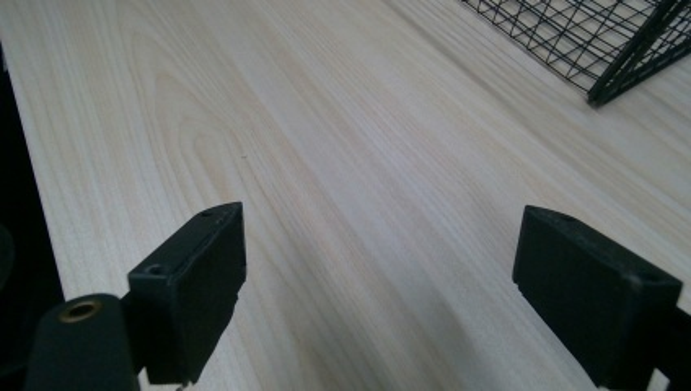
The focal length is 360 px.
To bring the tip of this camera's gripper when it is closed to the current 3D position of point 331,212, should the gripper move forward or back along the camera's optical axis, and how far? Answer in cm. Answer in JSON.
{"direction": "forward", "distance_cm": 3.7}

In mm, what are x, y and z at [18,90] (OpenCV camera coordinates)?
(-174, -56, 188)

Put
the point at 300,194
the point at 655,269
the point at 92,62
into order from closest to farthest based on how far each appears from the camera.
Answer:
the point at 655,269 < the point at 300,194 < the point at 92,62

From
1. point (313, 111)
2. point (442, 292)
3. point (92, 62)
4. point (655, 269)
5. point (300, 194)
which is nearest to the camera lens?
point (655, 269)

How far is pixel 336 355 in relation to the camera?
4.82 inches

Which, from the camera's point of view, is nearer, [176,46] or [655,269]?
[655,269]

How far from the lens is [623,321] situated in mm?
62

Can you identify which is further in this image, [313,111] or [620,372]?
[313,111]

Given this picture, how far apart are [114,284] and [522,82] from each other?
208mm

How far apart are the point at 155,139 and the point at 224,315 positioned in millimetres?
122

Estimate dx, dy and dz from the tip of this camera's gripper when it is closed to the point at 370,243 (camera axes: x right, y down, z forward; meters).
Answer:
(0.001, 0.013, 0.030)

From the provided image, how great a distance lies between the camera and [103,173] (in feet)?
0.530

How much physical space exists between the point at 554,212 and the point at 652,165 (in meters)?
0.112

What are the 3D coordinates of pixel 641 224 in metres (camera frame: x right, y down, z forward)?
(0.120, 0.012, 0.143)

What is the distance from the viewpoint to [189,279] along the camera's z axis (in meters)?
0.066

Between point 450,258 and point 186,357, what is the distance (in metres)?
0.102

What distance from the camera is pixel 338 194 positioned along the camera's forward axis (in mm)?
153

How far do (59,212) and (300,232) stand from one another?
106 mm

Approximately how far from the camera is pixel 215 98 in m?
0.182

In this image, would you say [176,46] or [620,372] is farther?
[176,46]

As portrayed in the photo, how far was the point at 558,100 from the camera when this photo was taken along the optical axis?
0.176m

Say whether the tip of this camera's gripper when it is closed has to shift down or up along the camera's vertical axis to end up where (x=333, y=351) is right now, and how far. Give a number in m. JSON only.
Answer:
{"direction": "down", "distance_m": 0.048}

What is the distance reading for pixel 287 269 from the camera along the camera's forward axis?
138 millimetres

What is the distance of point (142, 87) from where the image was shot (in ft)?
0.614

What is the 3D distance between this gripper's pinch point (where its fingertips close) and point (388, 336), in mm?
46

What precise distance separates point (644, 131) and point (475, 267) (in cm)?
11.2

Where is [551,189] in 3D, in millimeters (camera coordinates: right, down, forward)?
(89, -2, 152)
